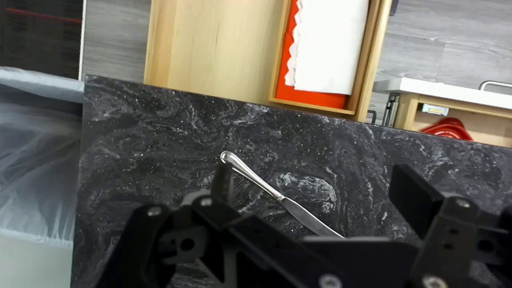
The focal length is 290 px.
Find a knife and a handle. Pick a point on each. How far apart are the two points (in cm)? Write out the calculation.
Knife: at (299, 212), depth: about 43.7 cm
Handle: at (249, 173), depth: about 43.1 cm
Gap in the image plane: about 9.4 cm
Depth gap = 43.7 - 43.1 = 0.6 cm
Straight-line distance = sqrt(gap in the image plane^2 + depth gap^2) = sqrt(9.4^2 + 0.6^2) = 9.4 cm
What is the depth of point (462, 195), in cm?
42.3
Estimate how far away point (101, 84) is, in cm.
43.0
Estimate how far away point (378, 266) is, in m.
0.085
